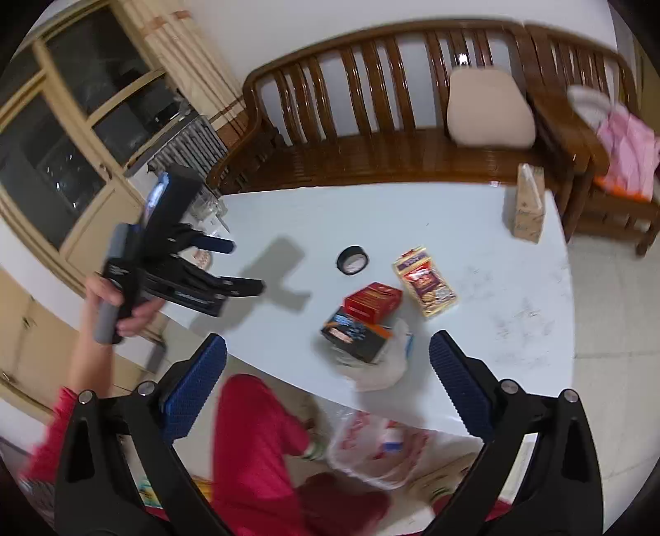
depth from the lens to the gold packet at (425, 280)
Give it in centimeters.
38.0 cm

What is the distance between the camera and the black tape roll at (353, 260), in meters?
0.442 m

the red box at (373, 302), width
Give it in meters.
0.065 m

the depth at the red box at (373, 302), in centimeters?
35.0 cm

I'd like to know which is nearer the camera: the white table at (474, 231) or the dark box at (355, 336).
the dark box

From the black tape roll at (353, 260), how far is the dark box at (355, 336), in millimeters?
150 mm

